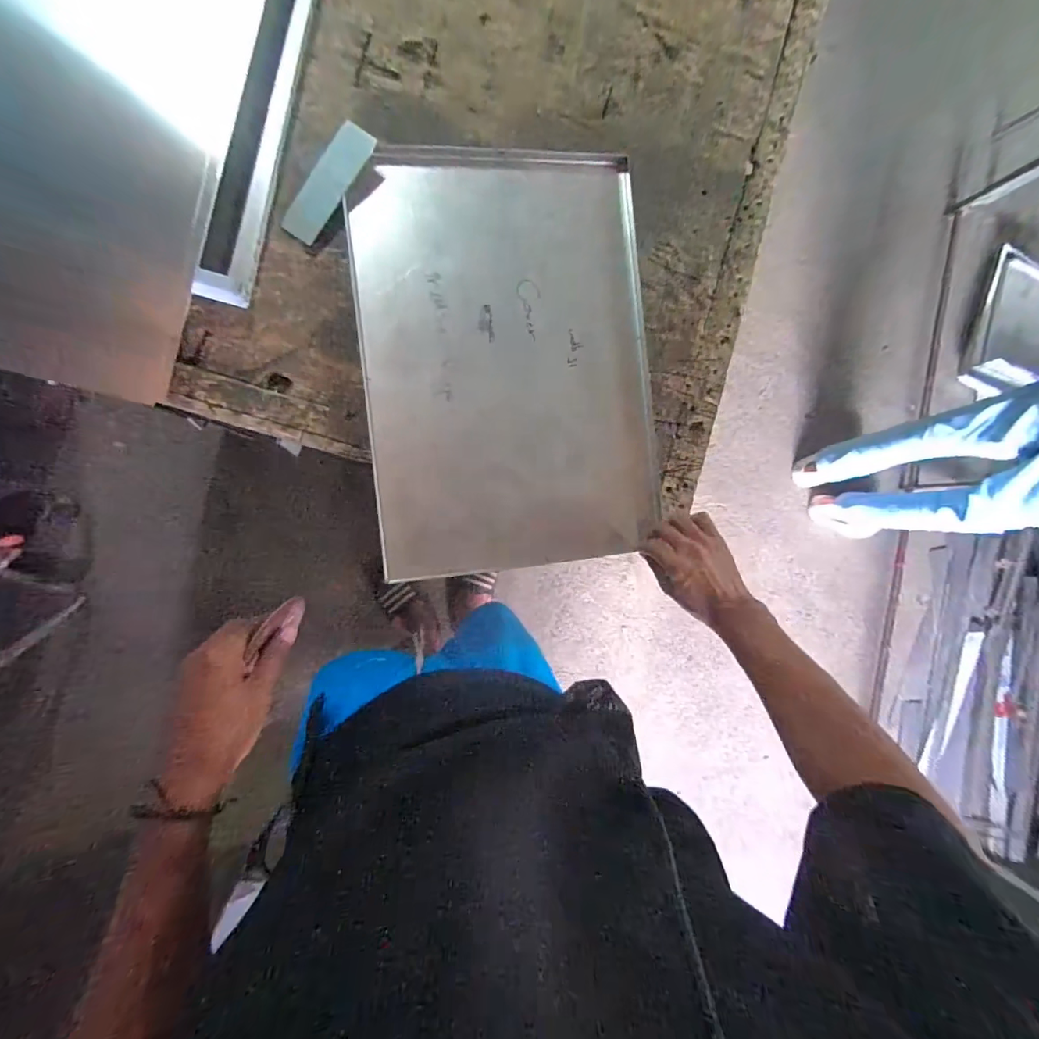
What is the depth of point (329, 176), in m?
0.523
